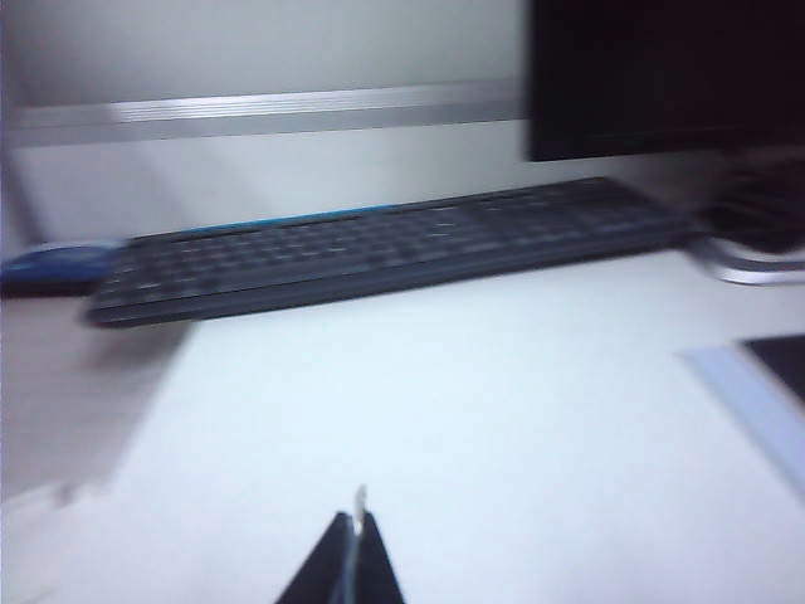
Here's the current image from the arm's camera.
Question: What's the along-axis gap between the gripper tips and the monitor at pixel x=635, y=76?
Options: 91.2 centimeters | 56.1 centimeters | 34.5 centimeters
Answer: 34.5 centimeters

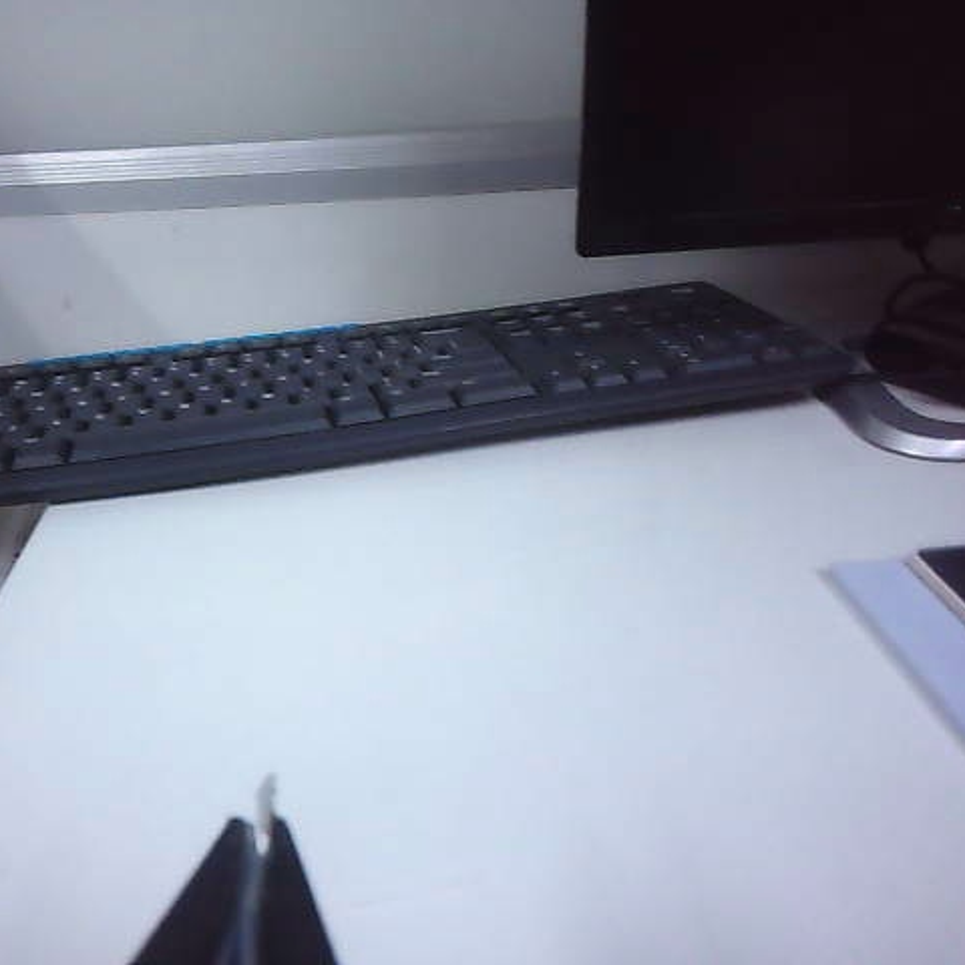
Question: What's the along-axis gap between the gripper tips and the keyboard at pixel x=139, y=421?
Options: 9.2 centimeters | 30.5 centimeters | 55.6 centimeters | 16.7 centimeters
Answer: 30.5 centimeters

